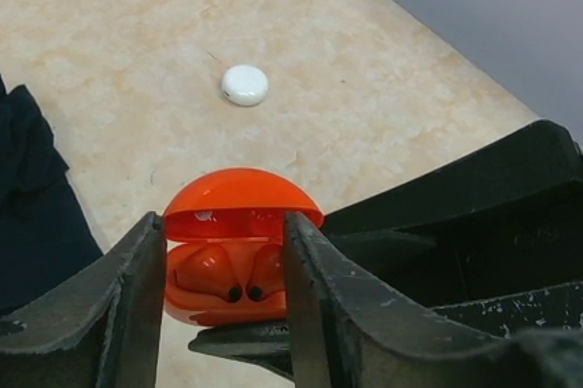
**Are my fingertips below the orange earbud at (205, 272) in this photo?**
no

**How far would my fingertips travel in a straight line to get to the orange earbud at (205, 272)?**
1.4 centimeters

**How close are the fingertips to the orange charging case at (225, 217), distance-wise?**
0.3 centimeters

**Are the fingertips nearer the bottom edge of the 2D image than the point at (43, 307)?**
no

